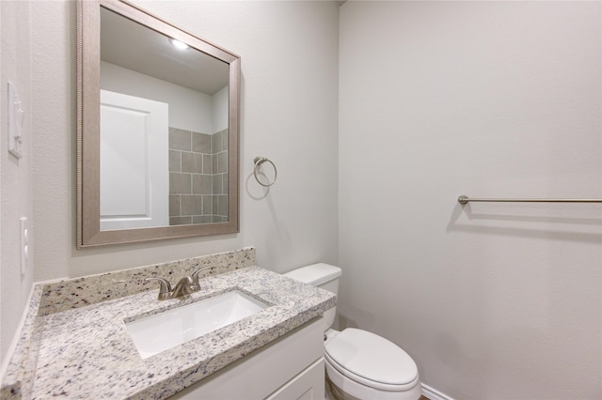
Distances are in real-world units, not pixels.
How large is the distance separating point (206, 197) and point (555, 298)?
5.12 feet

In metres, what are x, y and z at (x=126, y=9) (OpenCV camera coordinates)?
(-0.61, -0.67, 0.86)

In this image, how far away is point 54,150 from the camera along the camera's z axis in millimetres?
742

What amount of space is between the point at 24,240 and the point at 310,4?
1792 millimetres

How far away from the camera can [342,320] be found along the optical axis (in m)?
1.80

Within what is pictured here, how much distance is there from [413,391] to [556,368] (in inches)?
25.3

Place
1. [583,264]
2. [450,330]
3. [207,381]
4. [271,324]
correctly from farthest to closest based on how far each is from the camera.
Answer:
[450,330], [583,264], [271,324], [207,381]

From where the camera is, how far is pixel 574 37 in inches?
39.2

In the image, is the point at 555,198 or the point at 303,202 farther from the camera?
the point at 303,202

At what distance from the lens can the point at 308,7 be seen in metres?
1.54

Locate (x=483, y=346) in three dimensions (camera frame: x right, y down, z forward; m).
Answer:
(0.90, 0.72, 1.21)

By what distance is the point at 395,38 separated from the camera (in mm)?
1496

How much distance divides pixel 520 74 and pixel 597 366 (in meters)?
1.25

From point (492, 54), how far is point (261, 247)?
1474mm

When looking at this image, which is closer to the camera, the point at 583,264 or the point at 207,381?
the point at 207,381

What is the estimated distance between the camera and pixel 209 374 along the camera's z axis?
547 mm

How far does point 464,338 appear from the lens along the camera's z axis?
127 cm

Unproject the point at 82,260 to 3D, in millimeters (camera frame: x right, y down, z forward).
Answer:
(-708, 196, 795)

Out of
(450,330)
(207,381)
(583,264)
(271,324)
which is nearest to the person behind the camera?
(207,381)

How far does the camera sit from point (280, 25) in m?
1.37

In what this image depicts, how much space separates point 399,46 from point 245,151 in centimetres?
114

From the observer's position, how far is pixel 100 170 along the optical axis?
816mm

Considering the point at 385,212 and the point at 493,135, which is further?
the point at 385,212
